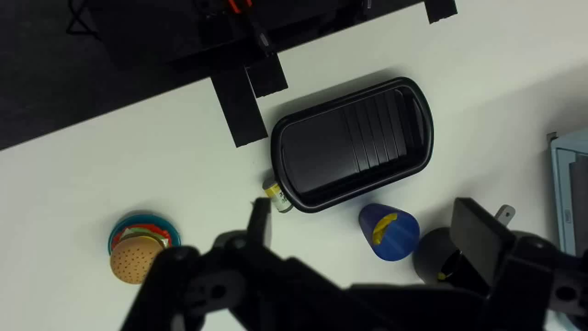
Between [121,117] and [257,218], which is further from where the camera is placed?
[121,117]

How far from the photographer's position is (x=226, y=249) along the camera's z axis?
0.372ft

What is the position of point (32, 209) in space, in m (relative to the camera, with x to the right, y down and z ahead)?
(-0.365, 0.060, 0.469)

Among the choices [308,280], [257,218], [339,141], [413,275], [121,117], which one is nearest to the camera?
[308,280]

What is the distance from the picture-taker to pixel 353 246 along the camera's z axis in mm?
582

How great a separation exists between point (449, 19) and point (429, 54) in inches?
2.34

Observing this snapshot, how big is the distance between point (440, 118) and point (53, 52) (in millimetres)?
1275

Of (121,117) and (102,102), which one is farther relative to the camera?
(102,102)

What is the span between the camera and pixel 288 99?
50.6cm

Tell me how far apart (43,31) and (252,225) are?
1.40 m

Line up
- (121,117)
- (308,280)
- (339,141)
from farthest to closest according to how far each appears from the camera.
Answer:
(339,141) > (121,117) > (308,280)

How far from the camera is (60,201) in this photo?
1.556ft

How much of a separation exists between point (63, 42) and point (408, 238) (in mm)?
1292

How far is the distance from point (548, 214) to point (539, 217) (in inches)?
0.74

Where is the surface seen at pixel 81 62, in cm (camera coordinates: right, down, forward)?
(-75.1, -36.4, 118.8)

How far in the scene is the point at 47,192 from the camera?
1.536 feet

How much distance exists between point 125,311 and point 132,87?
93.2 cm

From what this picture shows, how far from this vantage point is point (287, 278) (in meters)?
0.09

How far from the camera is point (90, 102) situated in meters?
1.22

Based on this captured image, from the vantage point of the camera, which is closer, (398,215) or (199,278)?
(199,278)

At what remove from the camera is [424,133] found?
519mm

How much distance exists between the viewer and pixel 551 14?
562 mm

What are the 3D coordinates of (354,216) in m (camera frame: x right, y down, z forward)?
(0.100, 0.085, 0.570)
